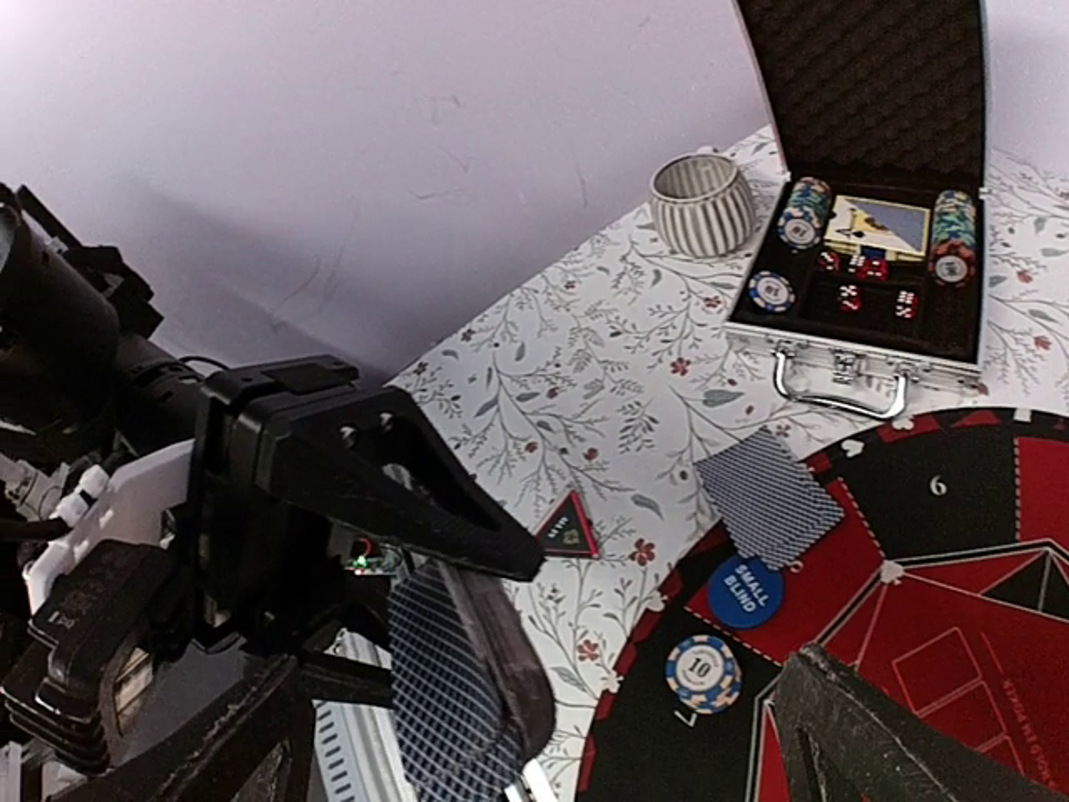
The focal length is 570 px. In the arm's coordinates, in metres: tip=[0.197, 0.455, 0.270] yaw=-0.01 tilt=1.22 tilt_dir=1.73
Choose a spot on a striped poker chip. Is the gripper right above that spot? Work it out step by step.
Striped poker chip: at (704, 672)
Going straight down, the gripper lands at: (733, 761)
Gap right in the picture ≈ -0.008 m
Gap up in the picture ≈ 0.054 m
Picture right, in the arm's axes = (cos(yaw), sin(yaw)) = (cos(-0.01), sin(-0.01)) = (1.000, -0.010)
Picture up, in the arm's axes = (-sin(yaw), cos(yaw)) = (0.010, 1.000)
Move = gap right × picture right + gap up × picture up = -0.008 × (1.000, -0.010) + 0.054 × (0.010, 1.000) = (-0.007, 0.054) m
New position = tip + move = (0.197, 0.455) + (-0.007, 0.054) = (0.190, 0.509) m
Distance to move = √((-0.007)² + 0.054²) = 0.054 m
Lined up (within 0.02 m)? 0.054 ≥ 0.02, so no
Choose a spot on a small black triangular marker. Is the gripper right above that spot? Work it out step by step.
Small black triangular marker: at (565, 535)
Going straight down, the gripper lands at: (733, 761)
Gap right in the picture ≈ -0.095 m
Gap up in the picture ≈ 0.175 m
Picture right, in the arm's axes = (cos(yaw), sin(yaw)) = (cos(-0.01), sin(-0.01)) = (1.000, -0.010)
Picture up, in the arm's axes = (-sin(yaw), cos(yaw)) = (0.010, 1.000)
Move = gap right × picture right + gap up × picture up = -0.095 × (1.000, -0.010) + 0.175 × (0.010, 1.000) = (-0.093, 0.176) m
New position = tip + move = (0.197, 0.455) + (-0.093, 0.176) = (0.104, 0.631) m
Distance to move = √((-0.093)² + 0.176²) = 0.199 m
Lined up (within 0.02 m)? 0.199 ≥ 0.02, so no
